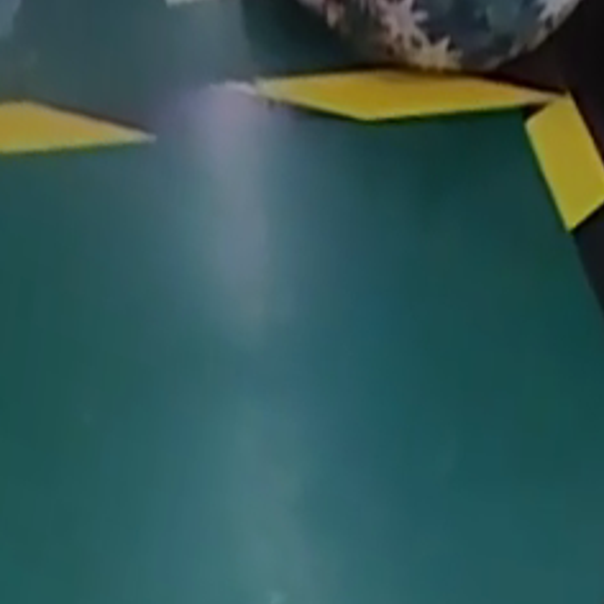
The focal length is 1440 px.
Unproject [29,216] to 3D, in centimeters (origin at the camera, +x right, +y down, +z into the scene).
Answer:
(-10.6, -3.3, 56.2)

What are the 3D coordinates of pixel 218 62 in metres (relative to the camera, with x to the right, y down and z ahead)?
(-0.035, -0.099, 0.610)

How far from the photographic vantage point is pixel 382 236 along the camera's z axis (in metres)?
0.542

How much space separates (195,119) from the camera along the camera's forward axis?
58.3 centimetres

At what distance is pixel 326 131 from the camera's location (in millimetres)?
580

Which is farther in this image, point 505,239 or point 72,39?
point 72,39

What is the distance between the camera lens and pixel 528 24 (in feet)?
1.925

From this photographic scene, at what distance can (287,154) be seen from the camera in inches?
22.58

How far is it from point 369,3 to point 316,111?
4.6cm

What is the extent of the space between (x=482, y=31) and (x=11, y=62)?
7.61 inches

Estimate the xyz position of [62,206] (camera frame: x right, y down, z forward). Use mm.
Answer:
(-94, -38, 567)

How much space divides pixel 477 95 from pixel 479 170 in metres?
0.052

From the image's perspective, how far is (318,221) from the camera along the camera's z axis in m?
0.548

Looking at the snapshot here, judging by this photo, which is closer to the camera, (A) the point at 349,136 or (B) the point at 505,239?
(B) the point at 505,239

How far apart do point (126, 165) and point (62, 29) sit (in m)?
0.082

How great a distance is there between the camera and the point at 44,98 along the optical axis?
59.8cm

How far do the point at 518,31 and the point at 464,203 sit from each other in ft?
0.302

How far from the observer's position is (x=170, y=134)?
1.895 ft

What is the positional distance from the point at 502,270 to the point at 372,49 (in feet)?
0.426

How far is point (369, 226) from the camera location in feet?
1.787
